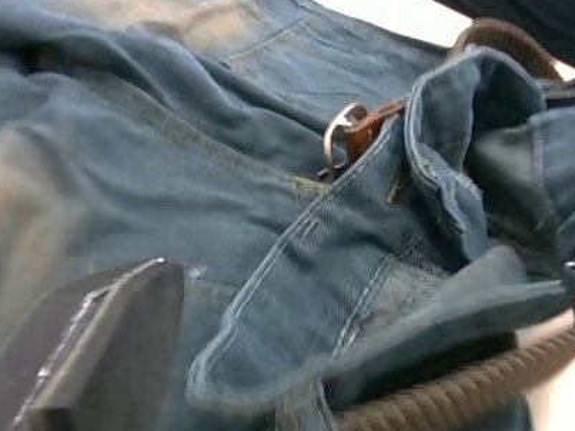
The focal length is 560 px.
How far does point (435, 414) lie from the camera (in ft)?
0.514

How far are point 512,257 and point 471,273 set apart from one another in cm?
2.9

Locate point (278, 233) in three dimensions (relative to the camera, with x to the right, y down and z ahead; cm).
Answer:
(-0.4, 0.7, 22.4)

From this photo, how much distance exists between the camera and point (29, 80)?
241mm

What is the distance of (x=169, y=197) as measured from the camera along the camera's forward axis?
0.217 metres

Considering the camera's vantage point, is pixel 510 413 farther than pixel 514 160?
No

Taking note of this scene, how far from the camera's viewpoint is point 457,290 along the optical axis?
0.631 feet

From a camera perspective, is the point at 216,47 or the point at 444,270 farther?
the point at 216,47

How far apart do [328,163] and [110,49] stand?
114 millimetres

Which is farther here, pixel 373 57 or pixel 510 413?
pixel 373 57

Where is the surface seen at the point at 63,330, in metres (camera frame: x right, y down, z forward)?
(-0.027, 0.014, 0.068)

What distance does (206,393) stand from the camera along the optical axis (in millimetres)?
154

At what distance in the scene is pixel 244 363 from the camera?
0.568ft

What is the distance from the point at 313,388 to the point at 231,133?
142mm

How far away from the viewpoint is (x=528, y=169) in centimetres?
26.7

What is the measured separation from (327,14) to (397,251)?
0.850 feet

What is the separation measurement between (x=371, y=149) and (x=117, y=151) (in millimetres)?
107

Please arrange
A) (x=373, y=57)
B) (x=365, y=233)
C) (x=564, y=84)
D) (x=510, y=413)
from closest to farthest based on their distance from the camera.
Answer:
(x=510, y=413) < (x=365, y=233) < (x=564, y=84) < (x=373, y=57)

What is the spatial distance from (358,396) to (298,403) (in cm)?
3.1

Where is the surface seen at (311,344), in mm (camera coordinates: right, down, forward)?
(8, 45, 193)

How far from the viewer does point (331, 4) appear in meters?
0.468

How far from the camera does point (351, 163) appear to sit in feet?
0.896

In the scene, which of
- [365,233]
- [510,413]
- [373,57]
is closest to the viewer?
[510,413]
